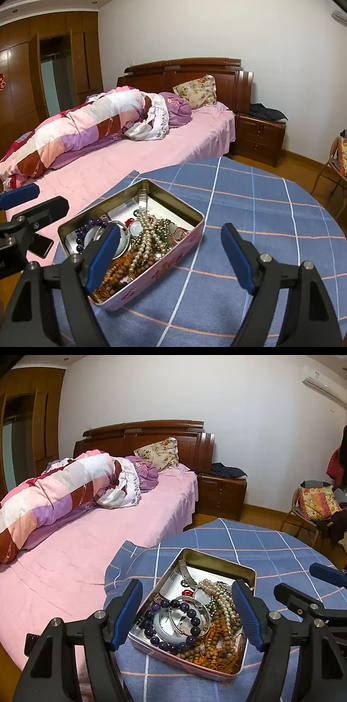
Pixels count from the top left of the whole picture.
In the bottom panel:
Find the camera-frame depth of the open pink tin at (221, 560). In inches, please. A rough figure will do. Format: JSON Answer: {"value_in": 12}
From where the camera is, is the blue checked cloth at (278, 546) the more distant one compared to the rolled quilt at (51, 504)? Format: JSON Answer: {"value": false}
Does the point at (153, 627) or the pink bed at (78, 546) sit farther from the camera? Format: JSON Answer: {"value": "pink bed at (78, 546)"}
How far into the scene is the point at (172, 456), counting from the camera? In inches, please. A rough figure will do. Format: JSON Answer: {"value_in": 62}
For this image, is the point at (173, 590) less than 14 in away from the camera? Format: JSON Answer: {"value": true}
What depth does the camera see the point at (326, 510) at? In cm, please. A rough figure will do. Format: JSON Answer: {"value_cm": 96}
